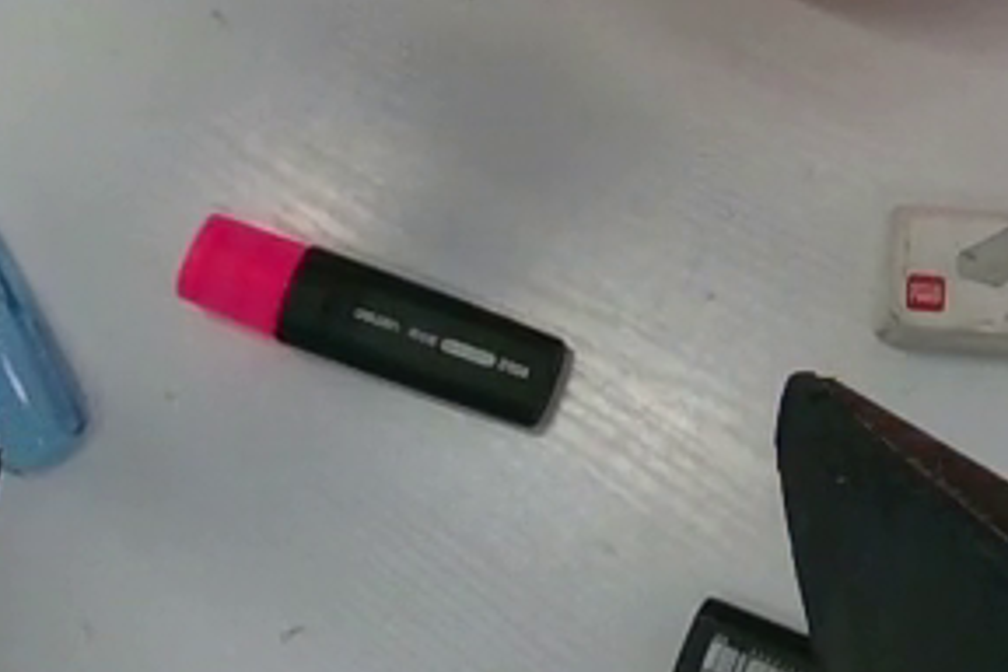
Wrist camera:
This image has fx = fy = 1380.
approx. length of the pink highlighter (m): 0.106
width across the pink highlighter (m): 0.025
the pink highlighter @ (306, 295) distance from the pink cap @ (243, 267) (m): 0.020
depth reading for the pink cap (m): 0.365
